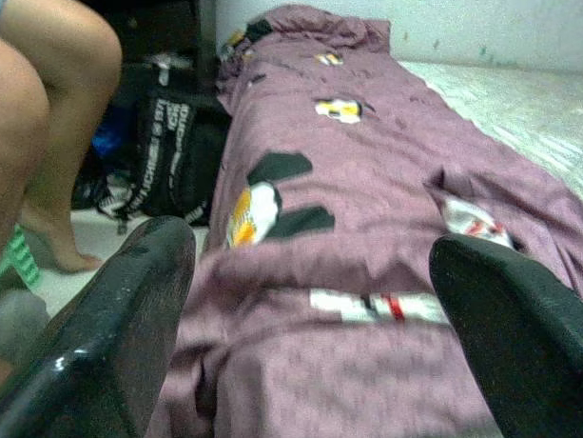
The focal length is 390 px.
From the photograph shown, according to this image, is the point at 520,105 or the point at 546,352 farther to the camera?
the point at 520,105

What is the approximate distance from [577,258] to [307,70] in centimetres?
80.9

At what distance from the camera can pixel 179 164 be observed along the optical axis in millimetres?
1056

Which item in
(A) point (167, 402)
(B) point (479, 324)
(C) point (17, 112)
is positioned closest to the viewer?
(B) point (479, 324)

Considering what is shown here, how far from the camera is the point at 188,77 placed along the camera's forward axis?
42.42 inches

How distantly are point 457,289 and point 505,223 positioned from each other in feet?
0.882

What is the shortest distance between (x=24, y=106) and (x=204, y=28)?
76.9 centimetres

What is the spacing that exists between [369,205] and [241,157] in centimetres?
27.8

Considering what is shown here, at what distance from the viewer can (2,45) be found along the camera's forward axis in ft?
1.368

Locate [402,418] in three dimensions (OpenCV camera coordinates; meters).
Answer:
(0.071, 0.127, 0.244)

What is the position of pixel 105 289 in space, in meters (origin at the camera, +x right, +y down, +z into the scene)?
(-0.031, 0.012, 0.064)

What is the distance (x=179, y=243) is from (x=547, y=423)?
7.8 centimetres

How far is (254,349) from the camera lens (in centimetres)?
27.9

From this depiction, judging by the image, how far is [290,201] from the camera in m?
0.445

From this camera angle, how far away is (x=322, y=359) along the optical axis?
0.264m

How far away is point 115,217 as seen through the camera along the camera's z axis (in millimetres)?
1107

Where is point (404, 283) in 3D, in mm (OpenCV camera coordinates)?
(84, 48, 287)

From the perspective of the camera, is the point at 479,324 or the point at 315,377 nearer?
the point at 479,324

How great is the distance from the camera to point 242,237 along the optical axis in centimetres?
44.6

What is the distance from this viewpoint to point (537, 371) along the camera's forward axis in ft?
0.208

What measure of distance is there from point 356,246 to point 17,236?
31.66 inches

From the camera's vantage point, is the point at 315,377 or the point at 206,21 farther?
the point at 206,21

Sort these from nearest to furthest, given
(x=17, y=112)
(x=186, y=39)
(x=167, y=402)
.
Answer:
(x=167, y=402), (x=17, y=112), (x=186, y=39)
